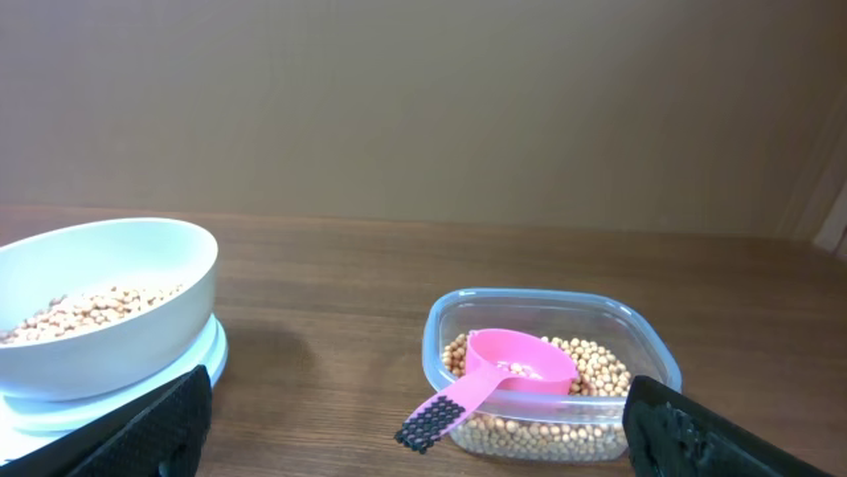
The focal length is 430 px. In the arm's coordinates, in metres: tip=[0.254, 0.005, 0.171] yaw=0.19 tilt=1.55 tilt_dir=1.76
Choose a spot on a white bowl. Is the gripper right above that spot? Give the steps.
White bowl: pixel (86, 257)
Where the gripper would land: below the image
Error right in the image ≈ -0.277 m
Error up in the image ≈ 0.244 m
Image right, in the arm's axes = (cos(yaw), sin(yaw)) = (cos(0.19), sin(0.19)) = (0.982, 0.189)
Image up, in the arm's axes = (-sin(yaw), cos(yaw)) = (-0.189, 0.982)
Move = error right · image right + error up · image up = -0.277 · (0.982, 0.189) + 0.244 · (-0.189, 0.982) = (-0.318, 0.187) m
Target = tip + move = (0.254, 0.005) + (-0.318, 0.187) = (-0.064, 0.192) m
Distance to move = √((-0.318)² + 0.187²) = 0.369 m
Lined up (within 0.02 m)? 0.369 ≥ 0.02, so no
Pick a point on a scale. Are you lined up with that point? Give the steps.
Scale: pixel (36, 422)
Where the gripper would land: below the image
Error right in the image ≈ -0.229 m
Error up in the image ≈ 0.115 m
Image right, in the arm's axes = (cos(yaw), sin(yaw)) = (cos(0.19), sin(0.19)) = (0.982, 0.189)
Image up, in the arm's axes = (-sin(yaw), cos(yaw)) = (-0.189, 0.982)
Move = error right · image right + error up · image up = -0.229 · (0.982, 0.189) + 0.115 · (-0.189, 0.982) = (-0.247, 0.070) m
Target = tip + move = (0.254, 0.005) + (-0.247, 0.070) = (0.007, 0.075) m
Distance to move = √((-0.247)² + 0.070²) = 0.257 m
Lined up (within 0.02 m)? 0.257 ≥ 0.02, so no
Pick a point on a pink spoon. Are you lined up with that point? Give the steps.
Pink spoon: pixel (500, 349)
Where the gripper would land: below the image
Error right in the image ≈ 0.066 m
Error up in the image ≈ 0.185 m
Image right, in the arm's axes = (cos(yaw), sin(yaw)) = (cos(0.19), sin(0.19)) = (0.982, 0.189)
Image up, in the arm's axes = (-sin(yaw), cos(yaw)) = (-0.189, 0.982)
Move = error right · image right + error up · image up = 0.066 · (0.982, 0.189) + 0.185 · (-0.189, 0.982) = (0.030, 0.194) m
Target = tip + move = (0.254, 0.005) + (0.030, 0.194) = (0.284, 0.199) m
Distance to move = √(0.030² + 0.194²) = 0.196 m
Lined up (within 0.02 m)? 0.196 ≥ 0.02, so no
